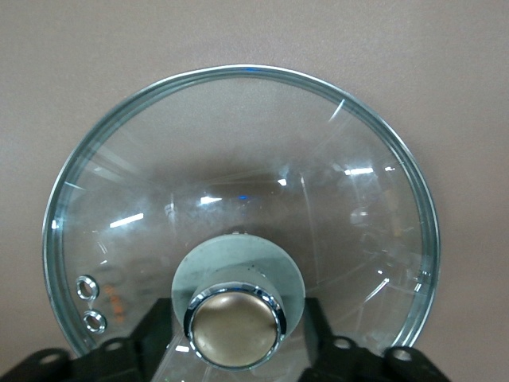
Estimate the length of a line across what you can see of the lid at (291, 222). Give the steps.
Real size: about 23.3 cm
Edges: (44, 222), (436, 222)
Size in pixels = 436 - 44 = 392 px
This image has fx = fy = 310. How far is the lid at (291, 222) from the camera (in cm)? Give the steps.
Distance from the camera = focal length * real size / size in pixels = 310 * 23.3 / 392 = 18.4 cm
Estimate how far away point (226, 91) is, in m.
0.17
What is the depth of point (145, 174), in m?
0.18
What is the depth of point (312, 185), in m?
0.18
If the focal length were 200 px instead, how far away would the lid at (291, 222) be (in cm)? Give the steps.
Distance from the camera = focal length * real size / size in pixels = 200 * 23.3 / 392 = 11.9 cm
